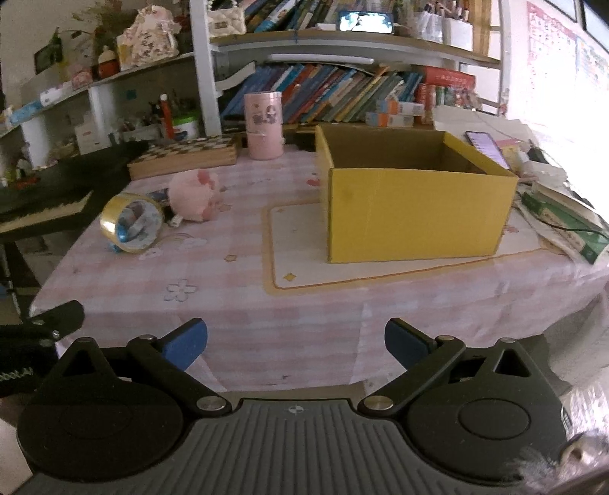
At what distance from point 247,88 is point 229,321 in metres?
0.71

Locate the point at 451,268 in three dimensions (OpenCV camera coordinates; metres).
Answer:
(0.195, 0.019, 0.314)

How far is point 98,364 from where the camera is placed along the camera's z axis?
0.204ft

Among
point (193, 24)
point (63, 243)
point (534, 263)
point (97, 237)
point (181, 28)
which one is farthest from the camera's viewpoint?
point (63, 243)

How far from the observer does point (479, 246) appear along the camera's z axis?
0.32 m

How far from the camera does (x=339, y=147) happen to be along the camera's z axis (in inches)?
17.71

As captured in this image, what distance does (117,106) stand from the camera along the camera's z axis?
31.76 inches

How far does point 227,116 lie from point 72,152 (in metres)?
0.67

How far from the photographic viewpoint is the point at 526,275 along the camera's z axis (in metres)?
0.30

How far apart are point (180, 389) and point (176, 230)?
1.301 feet

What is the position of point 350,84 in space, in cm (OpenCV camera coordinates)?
(17.2, -50.7, 73.9)

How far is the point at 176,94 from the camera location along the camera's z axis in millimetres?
865

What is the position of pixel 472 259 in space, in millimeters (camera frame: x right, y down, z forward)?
(235, 9, 322)

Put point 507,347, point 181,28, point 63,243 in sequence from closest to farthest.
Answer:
point 507,347 → point 181,28 → point 63,243

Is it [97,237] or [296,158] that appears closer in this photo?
[97,237]

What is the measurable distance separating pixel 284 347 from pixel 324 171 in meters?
0.21

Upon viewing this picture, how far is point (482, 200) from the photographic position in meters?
0.28

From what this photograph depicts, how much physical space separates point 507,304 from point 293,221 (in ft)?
1.13

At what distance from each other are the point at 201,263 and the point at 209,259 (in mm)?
12

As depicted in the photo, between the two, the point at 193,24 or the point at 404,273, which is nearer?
the point at 404,273

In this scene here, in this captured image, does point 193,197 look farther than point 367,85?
No

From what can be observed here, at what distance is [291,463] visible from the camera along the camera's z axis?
0.130 feet

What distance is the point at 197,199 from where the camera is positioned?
0.41 m
